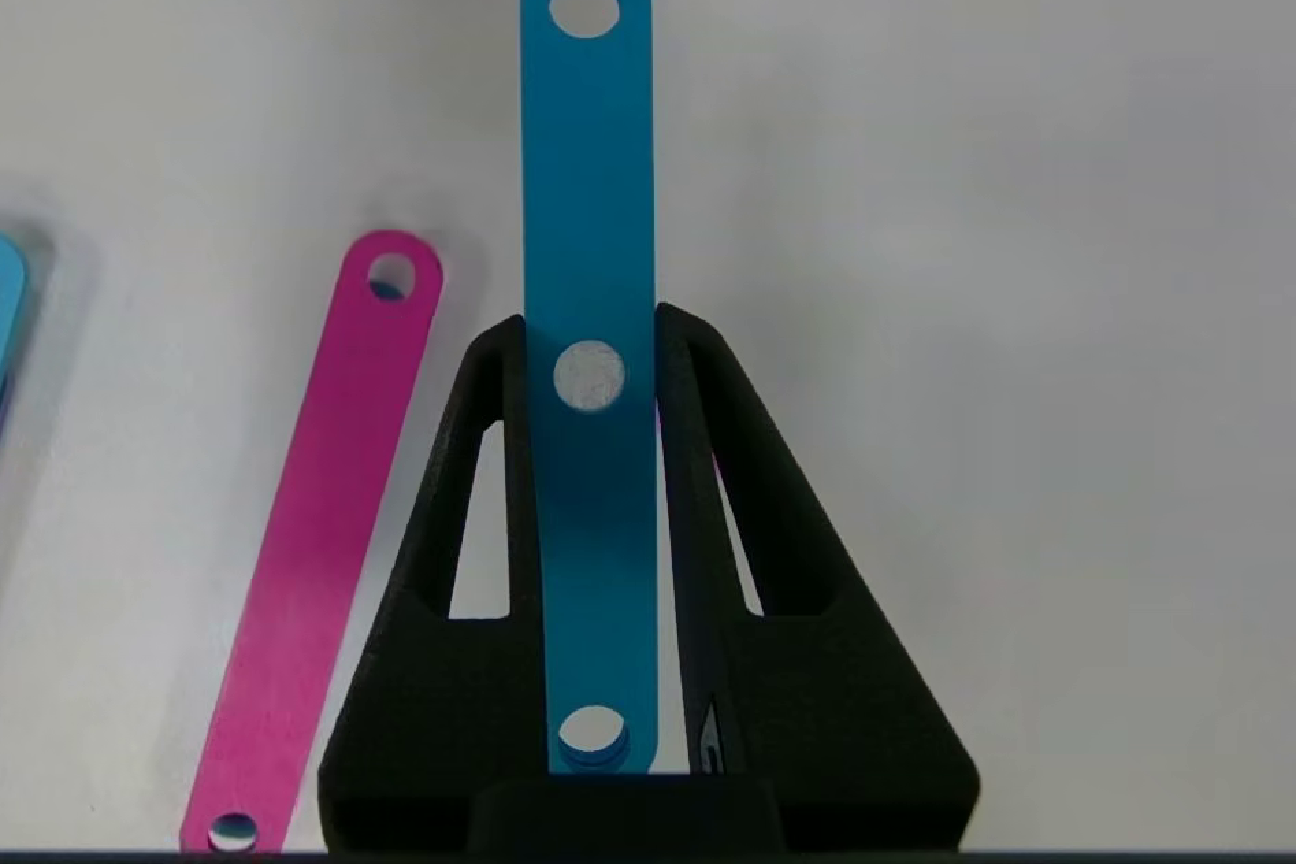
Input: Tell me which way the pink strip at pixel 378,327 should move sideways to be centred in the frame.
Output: right
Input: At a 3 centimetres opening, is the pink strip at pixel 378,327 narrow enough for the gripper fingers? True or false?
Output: True
